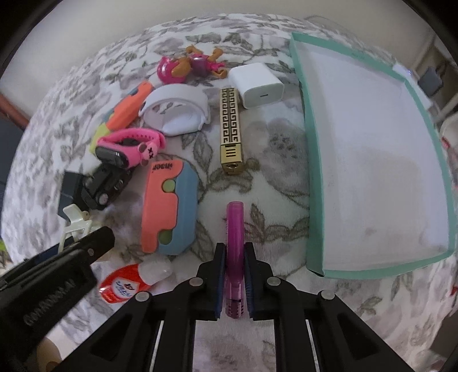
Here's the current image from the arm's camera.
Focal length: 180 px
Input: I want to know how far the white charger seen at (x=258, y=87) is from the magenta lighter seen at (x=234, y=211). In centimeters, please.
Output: roughly 11.1 centimeters
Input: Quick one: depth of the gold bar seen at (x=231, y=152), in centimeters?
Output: roughly 12.6 centimeters
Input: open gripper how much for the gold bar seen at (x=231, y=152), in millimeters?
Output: roughly 15 millimeters
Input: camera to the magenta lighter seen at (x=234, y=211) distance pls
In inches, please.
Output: roughly 4.4 inches
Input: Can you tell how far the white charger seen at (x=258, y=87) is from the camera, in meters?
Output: roughly 0.131 meters
